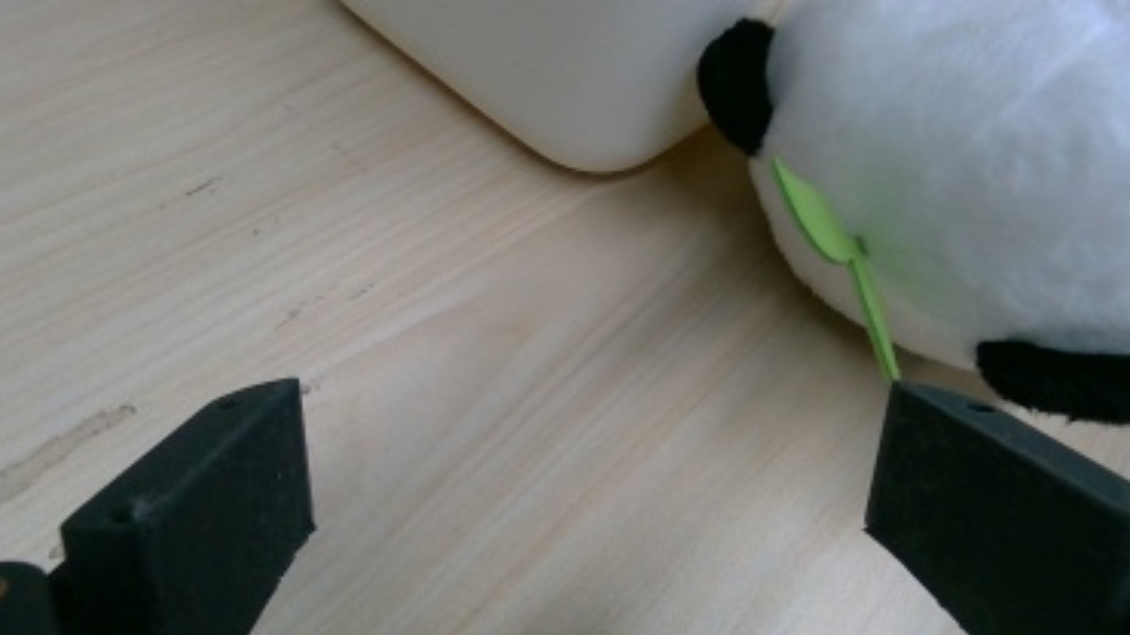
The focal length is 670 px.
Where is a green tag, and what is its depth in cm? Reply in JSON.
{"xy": [838, 248], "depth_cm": 16.1}
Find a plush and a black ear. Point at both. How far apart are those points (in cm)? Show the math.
Plush: at (975, 117), depth ≈ 13.2 cm
Black ear: at (1100, 389), depth ≈ 13.8 cm
Gap in the image plane ≈ 6.2 cm
Depth gap = 13.8 − 13.2 = 0.6 cm
Distance = √(gap in the image plane² + depth gap²) = √(6.2² + 0.6²) = 6.2 cm
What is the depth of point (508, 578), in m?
0.160
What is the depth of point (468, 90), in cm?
23.2
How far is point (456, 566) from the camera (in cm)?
16.0
